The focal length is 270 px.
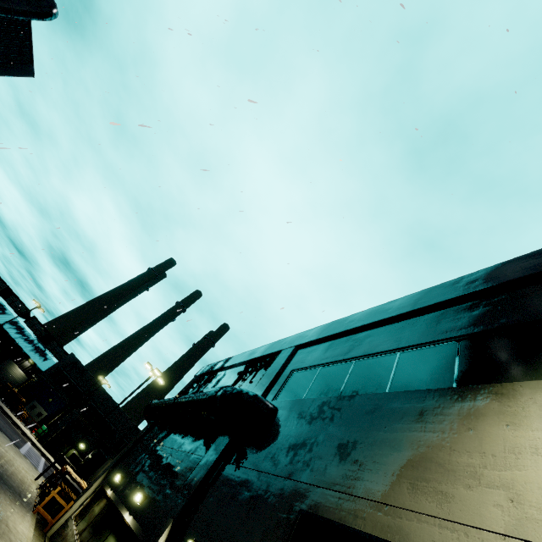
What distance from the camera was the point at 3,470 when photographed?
47.0ft

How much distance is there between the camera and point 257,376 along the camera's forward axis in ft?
40.5

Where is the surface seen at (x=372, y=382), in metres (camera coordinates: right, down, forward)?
(2.62, 2.89, 7.02)

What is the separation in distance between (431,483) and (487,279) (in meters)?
5.05

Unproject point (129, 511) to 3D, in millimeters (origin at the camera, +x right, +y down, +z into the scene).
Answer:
(-4992, 8529, 9594)

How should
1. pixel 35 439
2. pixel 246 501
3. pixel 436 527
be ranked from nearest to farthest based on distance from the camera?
1. pixel 436 527
2. pixel 246 501
3. pixel 35 439

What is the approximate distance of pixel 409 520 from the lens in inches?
151

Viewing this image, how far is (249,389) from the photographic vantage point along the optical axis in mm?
11766

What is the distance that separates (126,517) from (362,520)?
31.3 feet

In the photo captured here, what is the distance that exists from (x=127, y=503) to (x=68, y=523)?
18.2ft

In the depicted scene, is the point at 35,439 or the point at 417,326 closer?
the point at 417,326

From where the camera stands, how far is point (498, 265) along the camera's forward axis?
274 inches

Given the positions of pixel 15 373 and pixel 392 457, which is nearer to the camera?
pixel 392 457

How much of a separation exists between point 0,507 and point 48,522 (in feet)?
19.0

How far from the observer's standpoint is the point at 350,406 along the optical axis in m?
6.62

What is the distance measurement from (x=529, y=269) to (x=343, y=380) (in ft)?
17.2

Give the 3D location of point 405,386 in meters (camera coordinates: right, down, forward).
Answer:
(3.05, 2.62, 6.15)

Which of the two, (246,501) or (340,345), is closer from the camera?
(246,501)

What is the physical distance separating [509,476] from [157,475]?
11688 millimetres

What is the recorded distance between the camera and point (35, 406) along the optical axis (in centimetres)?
4281

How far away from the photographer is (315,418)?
710 cm

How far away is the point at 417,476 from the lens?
4254 mm

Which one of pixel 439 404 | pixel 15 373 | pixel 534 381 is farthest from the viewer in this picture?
pixel 15 373
